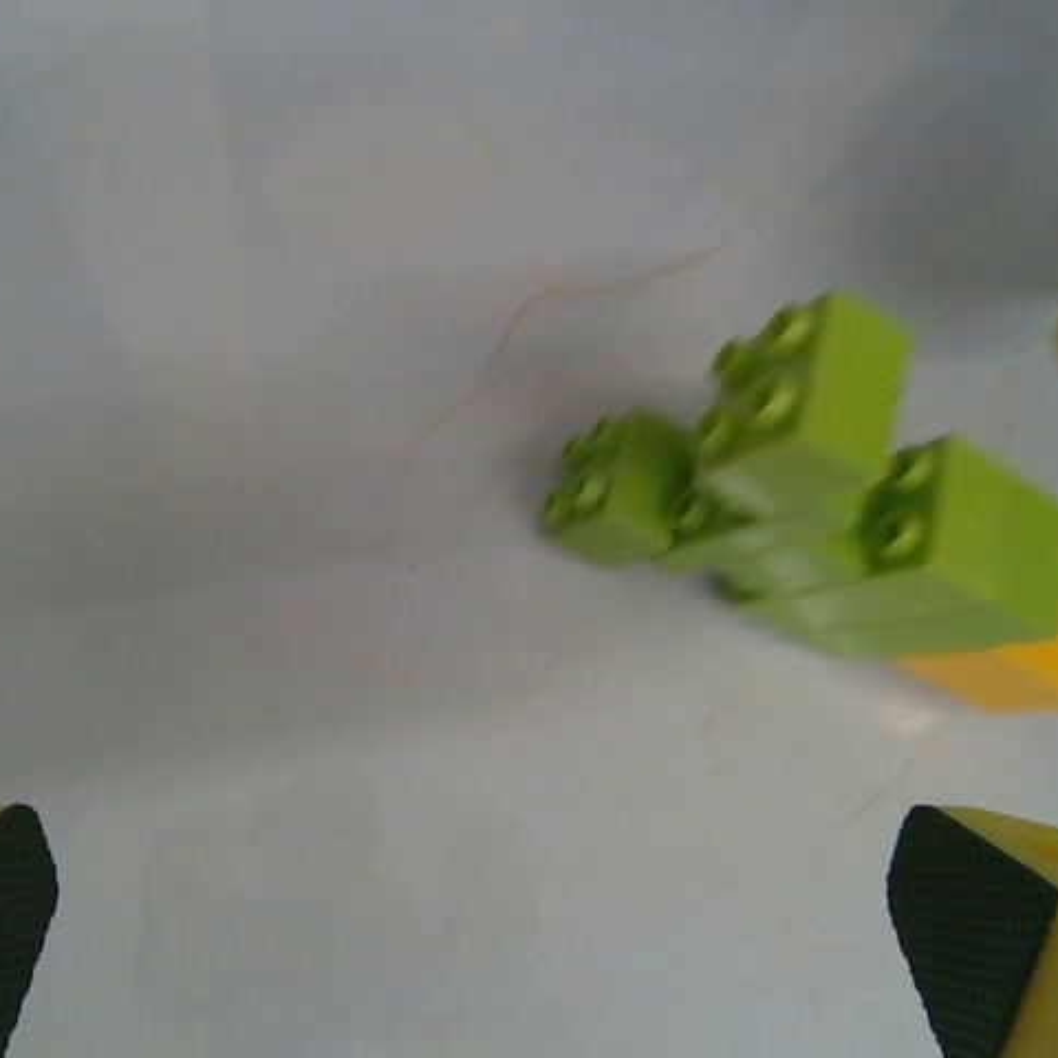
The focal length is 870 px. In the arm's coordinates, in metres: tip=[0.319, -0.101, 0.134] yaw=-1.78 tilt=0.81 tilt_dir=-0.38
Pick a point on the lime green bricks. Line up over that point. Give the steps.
Lime green bricks: at (832, 510)
Where the gripper would land: (385, 846)
Offset right in the picture ≈ 0.079 m
Offset up in the picture ≈ 0.061 m
Picture right, in the arm's axes = (cos(yaw), sin(yaw)) = (cos(-1.78), sin(-1.78)) = (-0.208, -0.978)
Picture up, in the arm's axes = (-sin(yaw), cos(yaw)) = (0.978, -0.208)
Move = offset right × picture right + offset up × picture up = 0.079 × (-0.208, -0.978) + 0.061 × (0.978, -0.208) = (0.043, -0.090) m
Goal = tip + move = (0.319, -0.101) + (0.043, -0.090) = (0.362, -0.191) m
Distance to move = √(0.043² + (-0.090)²) = 0.100 m
Lined up to begin with (within 0.02 m)? 0.100 ≥ 0.02, so no
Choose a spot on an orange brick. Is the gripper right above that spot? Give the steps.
Orange brick: at (1019, 668)
Where the gripper would land: (385, 846)
Offset right in the picture ≈ 0.146 m
Offset up in the picture ≈ 0.038 m
Picture right, in the arm's axes = (cos(yaw), sin(yaw)) = (cos(-1.78), sin(-1.78)) = (-0.208, -0.978)
Picture up, in the arm's axes = (-sin(yaw), cos(yaw)) = (0.978, -0.208)
Move = offset right × picture right + offset up × picture up = 0.146 × (-0.208, -0.978) + 0.038 × (0.978, -0.208) = (0.007, -0.151) m
Goal = tip + move = (0.319, -0.101) + (0.007, -0.151) = (0.326, -0.252) m
Distance to move = √(0.007² + (-0.151)²) = 0.151 m
Lined up (within 0.02 m)? 0.151 ≥ 0.02, so no
